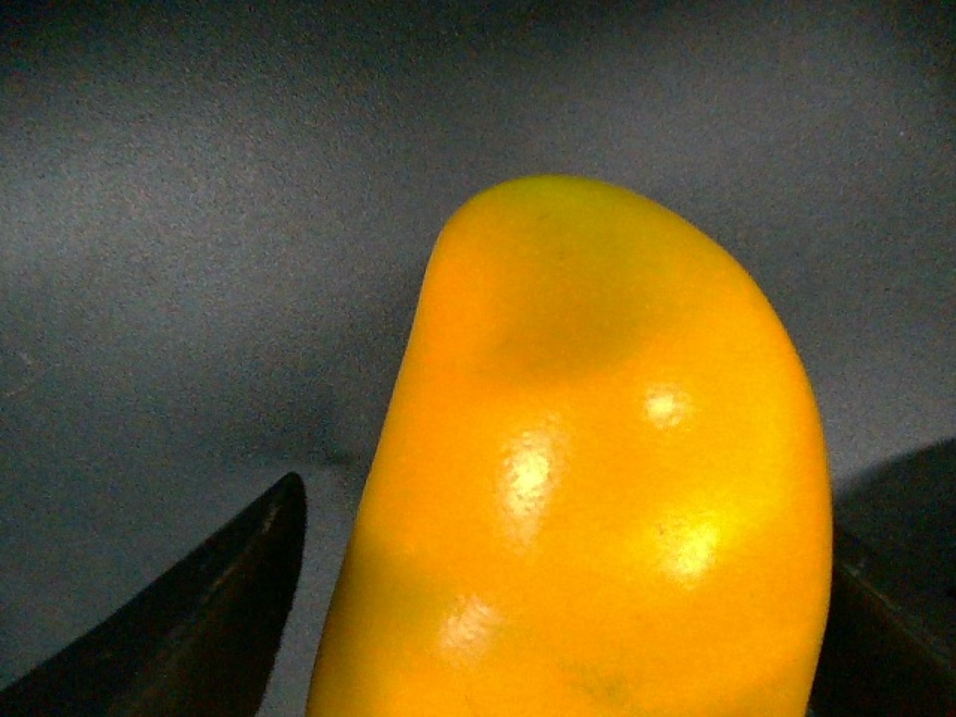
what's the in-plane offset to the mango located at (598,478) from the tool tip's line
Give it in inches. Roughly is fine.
0in right / 1in up

